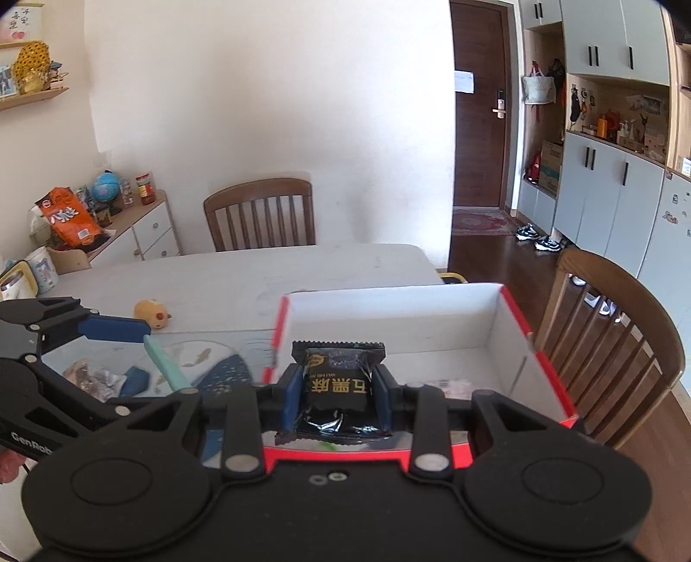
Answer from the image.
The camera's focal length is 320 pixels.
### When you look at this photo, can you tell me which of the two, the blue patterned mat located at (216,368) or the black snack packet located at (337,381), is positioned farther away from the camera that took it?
the blue patterned mat

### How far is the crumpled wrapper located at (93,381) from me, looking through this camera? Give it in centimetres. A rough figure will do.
about 37 centimetres

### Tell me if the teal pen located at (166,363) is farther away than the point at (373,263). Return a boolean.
false

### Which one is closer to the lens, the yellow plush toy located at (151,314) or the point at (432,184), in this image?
the yellow plush toy located at (151,314)

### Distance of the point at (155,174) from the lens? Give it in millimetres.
about 1224 millimetres

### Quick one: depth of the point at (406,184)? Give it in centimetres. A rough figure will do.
about 128 centimetres

